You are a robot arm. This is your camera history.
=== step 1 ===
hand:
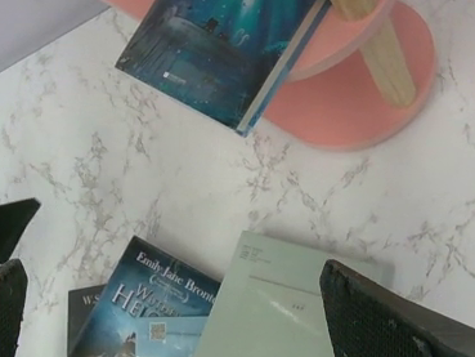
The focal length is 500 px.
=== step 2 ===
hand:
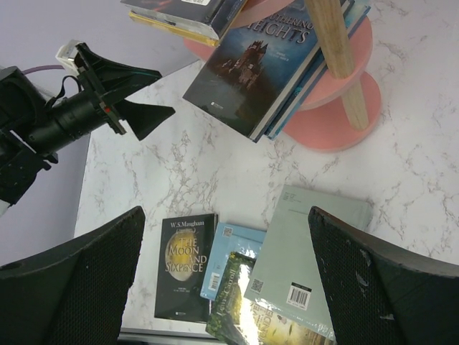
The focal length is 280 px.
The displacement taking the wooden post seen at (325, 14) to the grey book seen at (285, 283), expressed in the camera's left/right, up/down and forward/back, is 0 mm left, 333 mm down and 188 mm forward.
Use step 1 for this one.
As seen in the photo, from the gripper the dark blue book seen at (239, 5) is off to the right.
